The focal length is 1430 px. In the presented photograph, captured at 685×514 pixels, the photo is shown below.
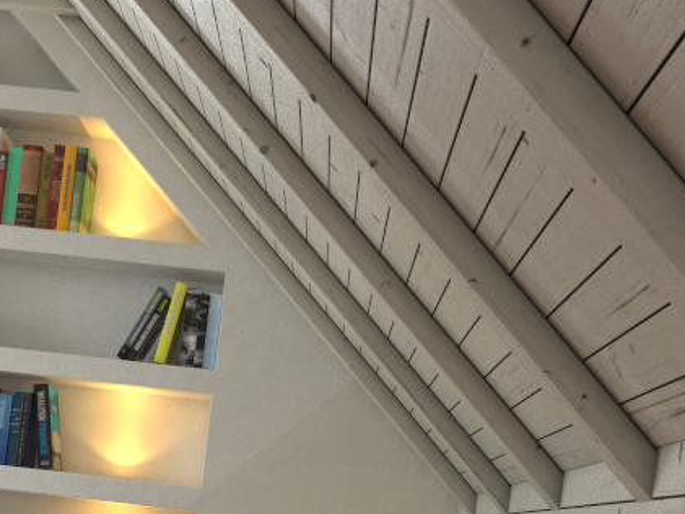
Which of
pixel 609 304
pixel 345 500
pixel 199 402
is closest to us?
pixel 609 304

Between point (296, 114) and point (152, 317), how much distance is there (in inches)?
78.2

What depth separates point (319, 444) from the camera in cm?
383

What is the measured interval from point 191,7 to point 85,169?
1.91 metres

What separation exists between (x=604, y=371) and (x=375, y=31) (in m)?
0.43

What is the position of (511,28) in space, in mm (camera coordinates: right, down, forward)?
(112, -150, 1017)

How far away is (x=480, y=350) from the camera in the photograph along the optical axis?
2.05 m

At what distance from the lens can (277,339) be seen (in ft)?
12.7

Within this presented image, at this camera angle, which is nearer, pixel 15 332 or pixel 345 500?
pixel 345 500

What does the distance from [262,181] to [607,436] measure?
1.33 meters

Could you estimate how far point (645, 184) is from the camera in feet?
3.28

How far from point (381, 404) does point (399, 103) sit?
6.33ft

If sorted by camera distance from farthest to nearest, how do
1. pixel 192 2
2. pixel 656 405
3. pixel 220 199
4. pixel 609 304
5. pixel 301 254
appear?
pixel 220 199 > pixel 301 254 > pixel 192 2 > pixel 656 405 > pixel 609 304

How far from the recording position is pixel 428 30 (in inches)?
49.6

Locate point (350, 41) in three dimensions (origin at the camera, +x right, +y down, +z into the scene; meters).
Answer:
(0.01, -0.21, 1.51)

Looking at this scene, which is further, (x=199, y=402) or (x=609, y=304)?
(x=199, y=402)

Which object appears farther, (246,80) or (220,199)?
(220,199)

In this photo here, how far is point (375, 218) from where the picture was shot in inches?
80.9

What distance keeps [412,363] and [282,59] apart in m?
1.20

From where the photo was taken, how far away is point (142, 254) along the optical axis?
12.9ft

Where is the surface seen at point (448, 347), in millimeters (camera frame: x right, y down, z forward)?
(159, 137, 2187)

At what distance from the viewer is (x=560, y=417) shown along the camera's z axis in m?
1.89

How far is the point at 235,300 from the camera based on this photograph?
3.90 metres
